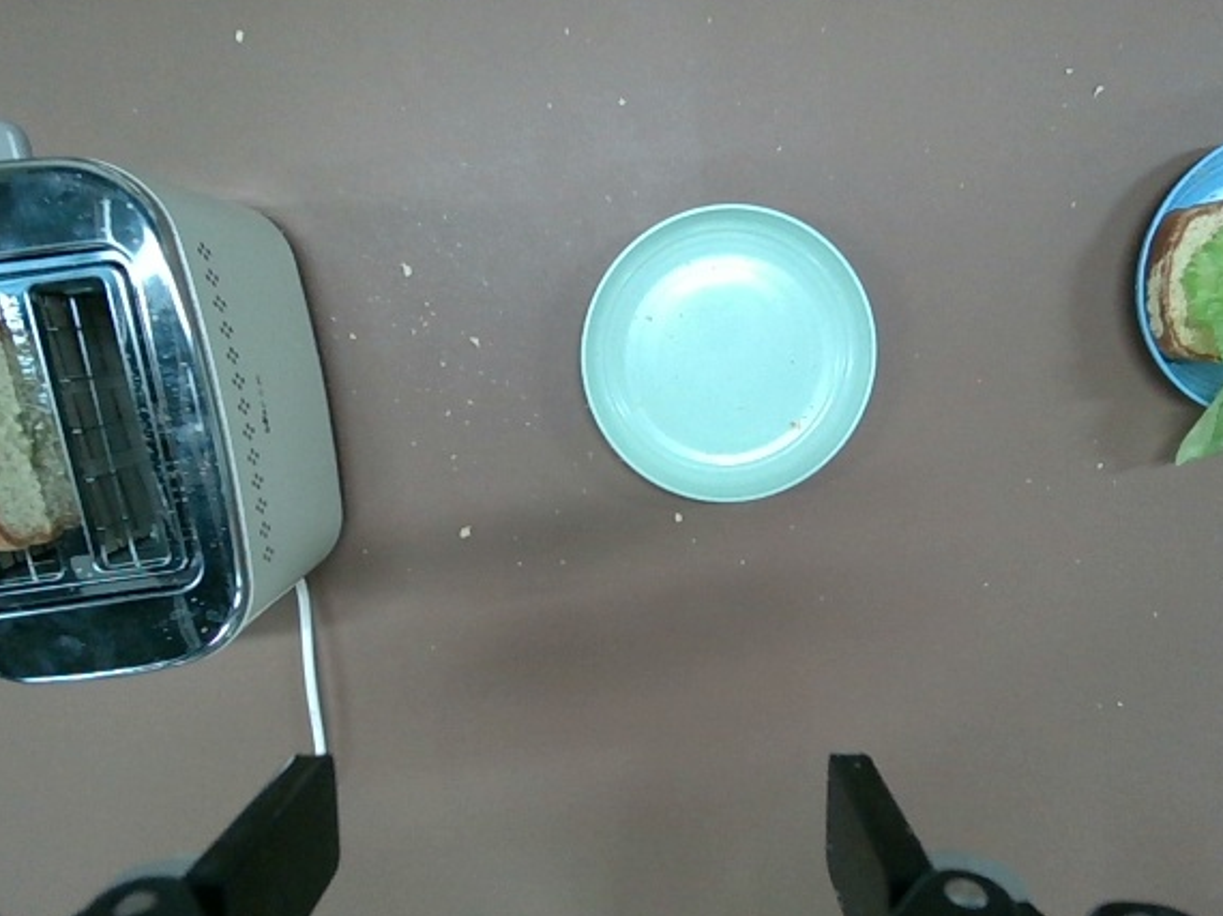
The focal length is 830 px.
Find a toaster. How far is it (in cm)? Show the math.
Location: (146, 299)
Endpoints: (142, 179), (142, 670)
Span in pixels = 670 - 179 = 491 px
Actual span ≈ 23.6 cm
Depth = focal length · actual span / span in pixels = 830 · 23.6 / 491 = 39.9 cm
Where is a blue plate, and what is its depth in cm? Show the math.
Location: (728, 331)
Endpoints: (729, 204), (729, 500)
Span in pixels = 500 - 204 = 296 px
Actual span ≈ 19.8 cm
Depth = focal length · actual span / span in pixels = 830 · 19.8 / 296 = 55.5 cm
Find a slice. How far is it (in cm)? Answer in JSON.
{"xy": [9, 490], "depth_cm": 36.6}
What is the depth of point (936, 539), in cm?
60.9
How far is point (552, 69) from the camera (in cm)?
54.0
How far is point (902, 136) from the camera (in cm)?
55.9
